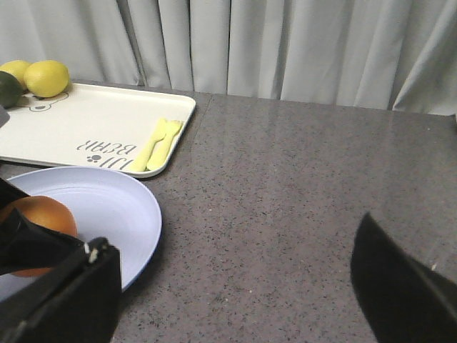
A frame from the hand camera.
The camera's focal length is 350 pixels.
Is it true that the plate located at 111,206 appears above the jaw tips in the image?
yes
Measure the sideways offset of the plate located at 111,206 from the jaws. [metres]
0.144m left
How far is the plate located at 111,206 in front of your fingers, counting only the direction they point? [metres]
0.282m
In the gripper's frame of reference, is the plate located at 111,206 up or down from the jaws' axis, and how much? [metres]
0.128m down
